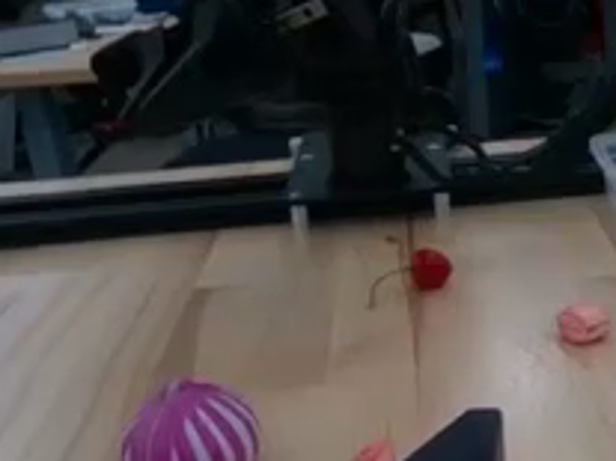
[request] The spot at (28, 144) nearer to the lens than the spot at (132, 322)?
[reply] no
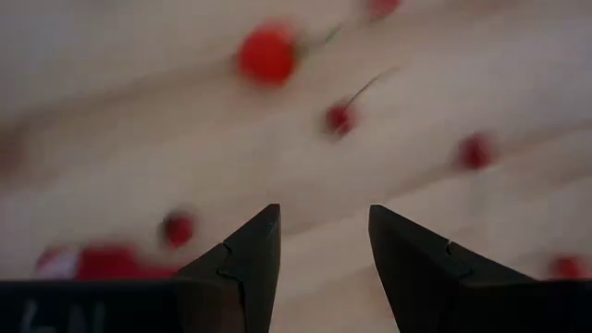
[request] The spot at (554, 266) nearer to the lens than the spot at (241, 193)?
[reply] no
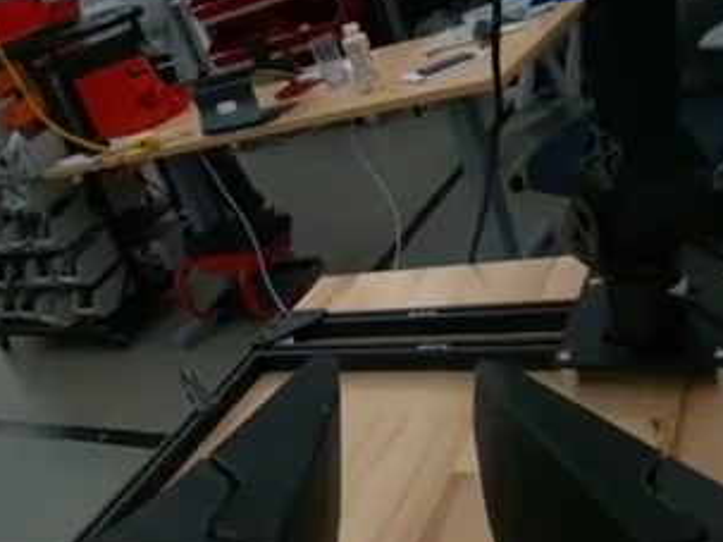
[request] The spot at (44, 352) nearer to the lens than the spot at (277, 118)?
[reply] no
